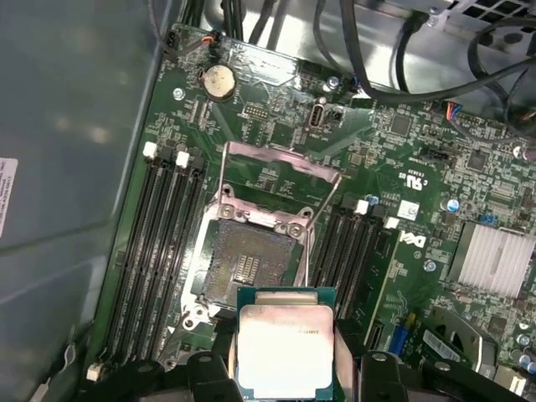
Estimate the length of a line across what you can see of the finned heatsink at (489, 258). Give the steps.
Physical size ≈ 4.7 cm
Endpoints: (458, 248), (526, 270)
Size in pixels = √((526 - 458)² + (270 - 248)²) = 71 px
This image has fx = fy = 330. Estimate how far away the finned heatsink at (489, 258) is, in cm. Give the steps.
Distance = focal length · physical size / size in pixels = 330 · 4.7 / 71 = 21.8 cm
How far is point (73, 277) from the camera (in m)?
0.190
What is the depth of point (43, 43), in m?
0.113
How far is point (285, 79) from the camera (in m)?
0.219
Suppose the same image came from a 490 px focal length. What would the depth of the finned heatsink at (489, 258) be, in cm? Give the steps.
Distance = focal length · physical size / size in pixels = 490 · 4.7 / 71 = 32.4 cm
